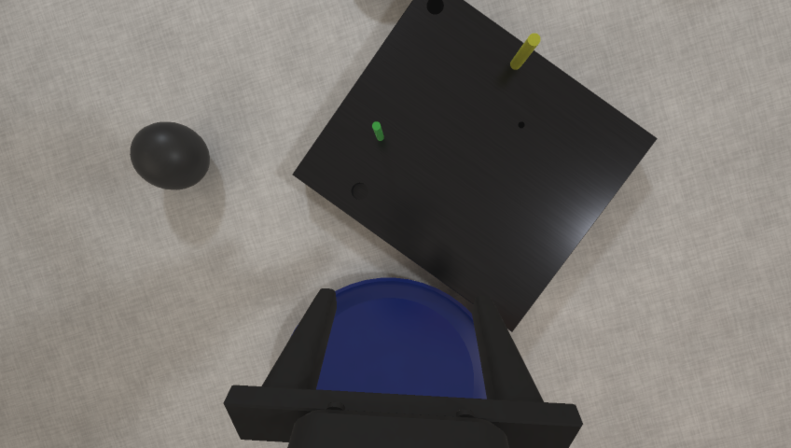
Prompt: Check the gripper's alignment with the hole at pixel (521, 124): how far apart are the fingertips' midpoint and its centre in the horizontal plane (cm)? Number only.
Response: 11.3

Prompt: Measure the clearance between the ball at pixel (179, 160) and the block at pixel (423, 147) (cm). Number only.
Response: 5.8

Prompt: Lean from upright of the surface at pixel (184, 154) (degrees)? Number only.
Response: 38

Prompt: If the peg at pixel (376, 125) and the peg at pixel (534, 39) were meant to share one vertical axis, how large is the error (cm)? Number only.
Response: 9.3

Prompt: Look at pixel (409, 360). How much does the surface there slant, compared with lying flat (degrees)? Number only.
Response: 0

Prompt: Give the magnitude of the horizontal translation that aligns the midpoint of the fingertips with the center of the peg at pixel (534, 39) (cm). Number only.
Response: 14.1

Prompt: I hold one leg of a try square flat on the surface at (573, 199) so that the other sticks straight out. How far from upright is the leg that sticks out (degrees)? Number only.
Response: 0

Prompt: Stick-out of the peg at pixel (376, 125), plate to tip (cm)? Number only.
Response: 2.8

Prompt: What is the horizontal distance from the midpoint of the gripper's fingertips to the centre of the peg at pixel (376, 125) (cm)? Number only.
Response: 8.3

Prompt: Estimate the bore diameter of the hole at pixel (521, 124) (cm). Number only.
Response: 0.4

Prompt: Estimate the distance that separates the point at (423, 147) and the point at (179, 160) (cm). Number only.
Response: 14.6

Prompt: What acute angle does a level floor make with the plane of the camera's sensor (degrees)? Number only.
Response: 3

